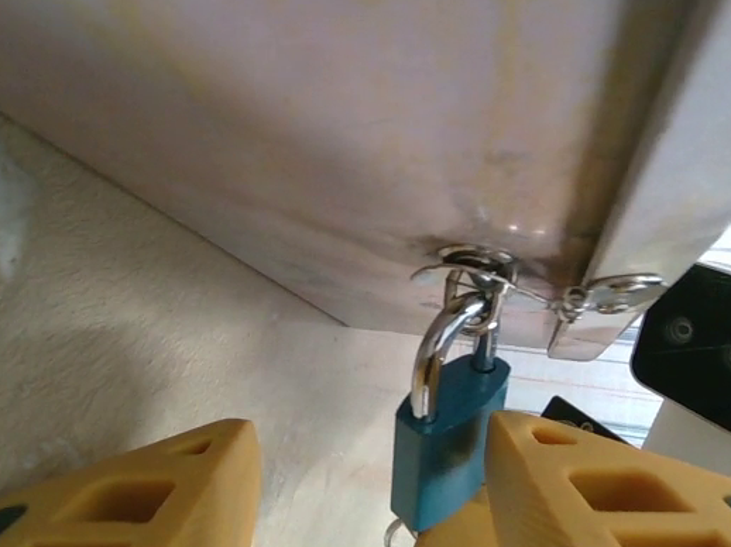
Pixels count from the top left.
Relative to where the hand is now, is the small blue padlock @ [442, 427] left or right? right
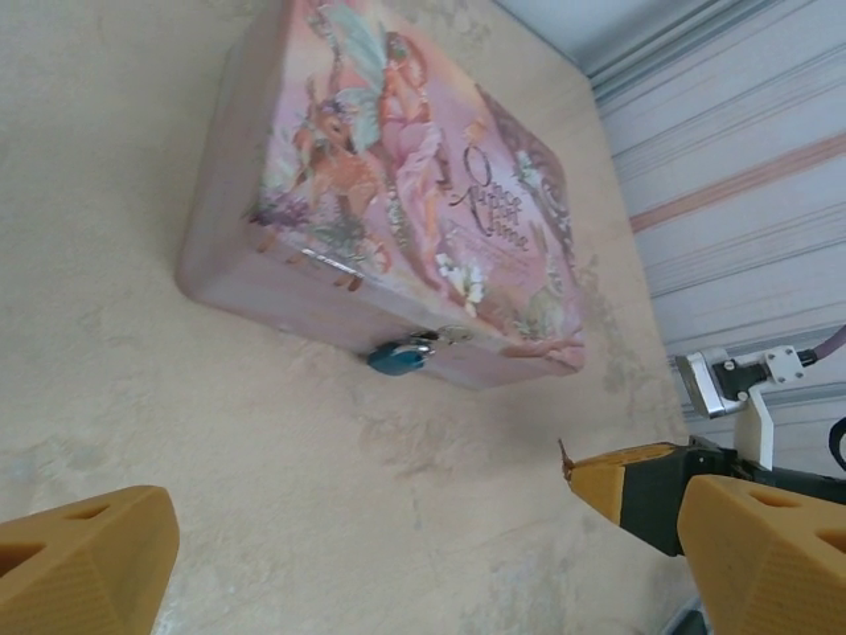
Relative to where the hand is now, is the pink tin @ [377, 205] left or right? left
